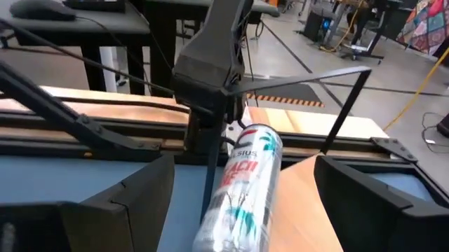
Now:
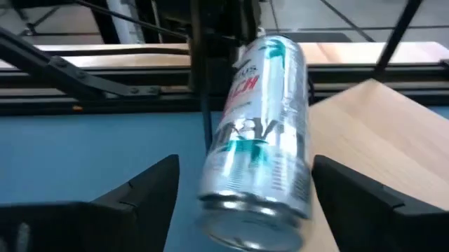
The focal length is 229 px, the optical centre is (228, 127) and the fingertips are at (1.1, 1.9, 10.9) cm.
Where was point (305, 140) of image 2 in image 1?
[269, 211]
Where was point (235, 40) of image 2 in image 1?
[227, 118]
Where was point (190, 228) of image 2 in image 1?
out of view
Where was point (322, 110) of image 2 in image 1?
[286, 177]
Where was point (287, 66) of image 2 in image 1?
[274, 157]
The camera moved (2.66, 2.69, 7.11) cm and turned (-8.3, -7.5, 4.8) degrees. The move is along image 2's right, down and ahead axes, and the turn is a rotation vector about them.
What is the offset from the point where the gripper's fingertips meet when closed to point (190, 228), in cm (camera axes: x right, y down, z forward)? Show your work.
In image 1: out of view, so can't triangulate
Estimated depth ≈ 16.4 cm
Right of the camera = (x - centre x) × depth / focal length = (190 - 228) × 16.4 / 229 = -2.7 cm
Down from the camera = (y - centre y) × depth / focal length = (228 - 127) × 16.4 / 229 = 7.2 cm
From the fingertips = (right, down, depth) - fingertips = (-2.7, 7.2, 16.4) - (1.1, 1.9, 10.9) = (-3.8, 5.3, 5.5) cm
Between the fingers? no
